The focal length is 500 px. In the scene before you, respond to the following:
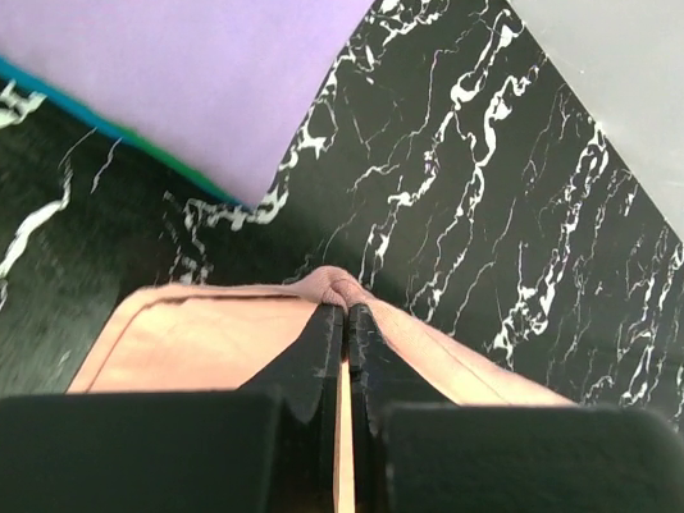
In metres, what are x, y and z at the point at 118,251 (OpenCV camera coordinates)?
(-0.118, -0.003, 0.266)

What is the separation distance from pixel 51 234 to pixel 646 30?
42.9 centimetres

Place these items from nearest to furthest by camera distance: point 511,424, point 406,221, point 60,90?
point 511,424, point 60,90, point 406,221

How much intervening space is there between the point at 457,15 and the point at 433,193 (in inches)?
5.52

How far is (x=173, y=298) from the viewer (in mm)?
261

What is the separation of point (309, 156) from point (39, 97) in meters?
0.149

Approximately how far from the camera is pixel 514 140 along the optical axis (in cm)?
42.4

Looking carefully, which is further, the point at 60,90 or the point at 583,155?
the point at 583,155

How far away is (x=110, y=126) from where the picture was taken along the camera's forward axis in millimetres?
240

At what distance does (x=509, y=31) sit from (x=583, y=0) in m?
0.059

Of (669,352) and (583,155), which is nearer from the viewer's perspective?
(583,155)

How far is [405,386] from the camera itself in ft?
0.285

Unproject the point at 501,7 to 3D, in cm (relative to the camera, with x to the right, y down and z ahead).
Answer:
(13.2, -20.7, 40.6)

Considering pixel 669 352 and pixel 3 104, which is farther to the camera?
pixel 669 352

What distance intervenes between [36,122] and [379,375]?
233 millimetres

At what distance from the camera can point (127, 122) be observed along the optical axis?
0.226 metres

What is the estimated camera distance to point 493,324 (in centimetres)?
42.4

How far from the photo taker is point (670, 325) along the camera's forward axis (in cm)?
59.2

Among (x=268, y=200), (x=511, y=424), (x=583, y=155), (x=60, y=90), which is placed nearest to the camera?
(x=511, y=424)

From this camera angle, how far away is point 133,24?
0.218m

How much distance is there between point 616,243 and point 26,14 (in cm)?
53.0

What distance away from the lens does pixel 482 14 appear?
39.5 centimetres

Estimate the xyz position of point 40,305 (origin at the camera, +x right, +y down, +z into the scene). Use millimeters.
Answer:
(-150, 24, 249)
